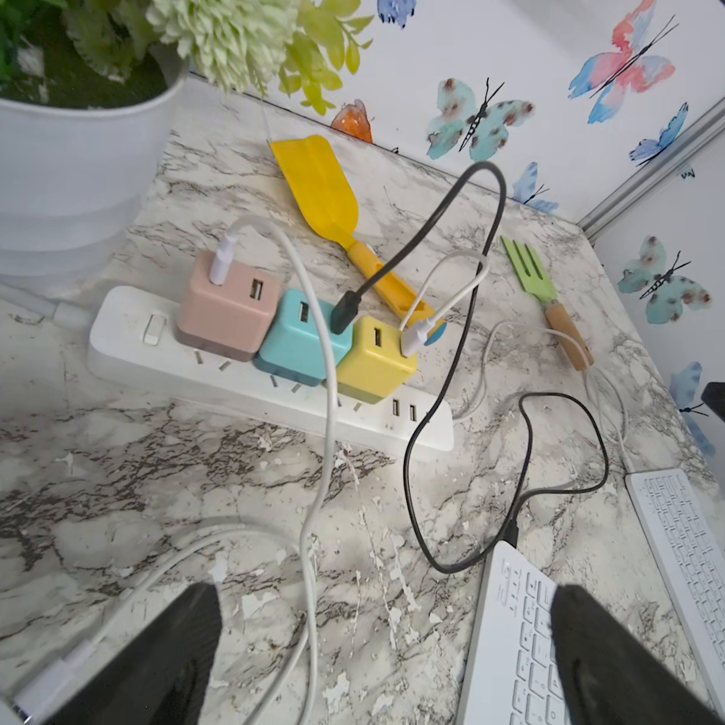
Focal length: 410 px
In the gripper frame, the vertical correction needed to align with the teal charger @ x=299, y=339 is 0.7 cm up.
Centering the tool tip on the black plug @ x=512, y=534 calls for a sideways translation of 10.0 cm right.
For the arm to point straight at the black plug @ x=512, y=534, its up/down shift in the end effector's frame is 15.9 cm down.
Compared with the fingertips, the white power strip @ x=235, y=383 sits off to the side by 7.9 cm left.
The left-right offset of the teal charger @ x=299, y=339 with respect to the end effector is 4.1 cm left.
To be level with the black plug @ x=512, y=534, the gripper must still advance 16.4 cm.
